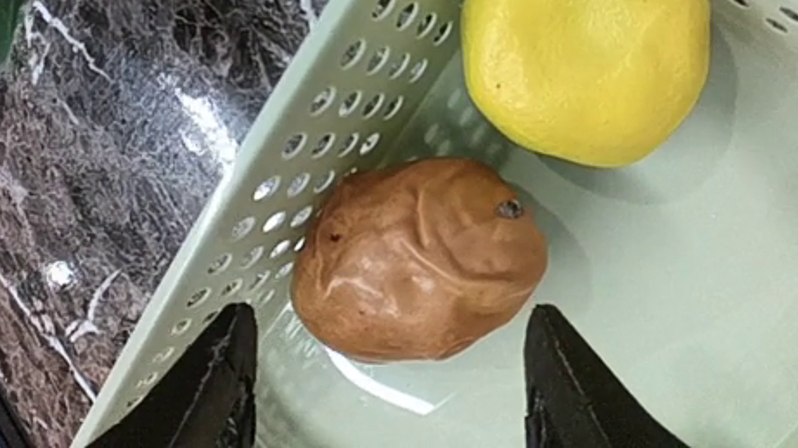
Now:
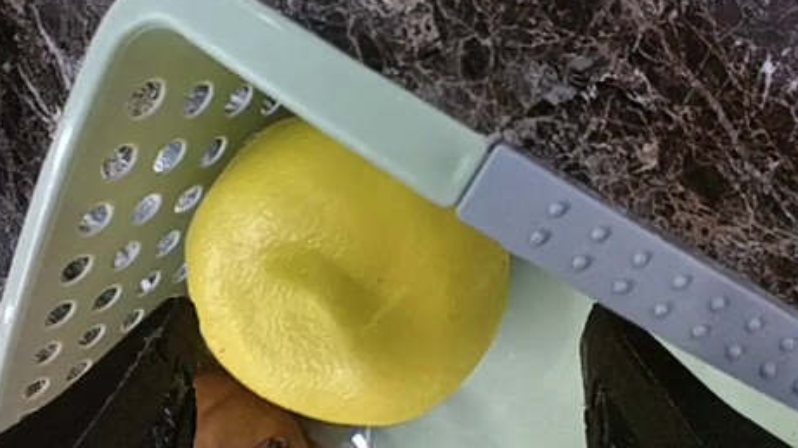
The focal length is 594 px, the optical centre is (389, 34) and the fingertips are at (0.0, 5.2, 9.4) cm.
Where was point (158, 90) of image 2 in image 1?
out of view
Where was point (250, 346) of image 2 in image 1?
[530, 75]
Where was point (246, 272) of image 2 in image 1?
[537, 3]
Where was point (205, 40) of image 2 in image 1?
out of view
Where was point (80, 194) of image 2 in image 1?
out of view
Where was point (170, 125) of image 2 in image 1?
out of view
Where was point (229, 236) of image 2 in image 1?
out of view
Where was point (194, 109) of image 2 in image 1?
out of view
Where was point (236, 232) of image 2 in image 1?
out of view
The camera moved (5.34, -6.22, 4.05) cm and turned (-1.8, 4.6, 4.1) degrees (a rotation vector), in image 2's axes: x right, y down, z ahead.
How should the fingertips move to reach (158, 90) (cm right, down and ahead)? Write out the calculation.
Match in image 1: out of view, so can't triangulate
Estimated depth ≈ 10.7 cm
Right of the camera ≈ -4.4 cm
Down from the camera ≈ 1.1 cm
Offset = (right, down, depth) - fingertips = (-4.4, 1.1, 10.7) - (0.0, 5.2, 9.4) = (-4.4, -4.1, 1.3) cm
Is that point where the fingertips would close? no
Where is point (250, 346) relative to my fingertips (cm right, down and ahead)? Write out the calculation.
Match in image 1: (530, 75)
Lens distortion: too large to triangulate
Estimated depth ≈ 10.9 cm
Right of the camera ≈ -2.9 cm
Down from the camera ≈ 6.5 cm
Offset = (right, down, depth) - fingertips = (-2.9, 6.5, 10.9) - (0.0, 5.2, 9.4) = (-2.9, 1.3, 1.5) cm
Is that point where the fingertips would close? maybe
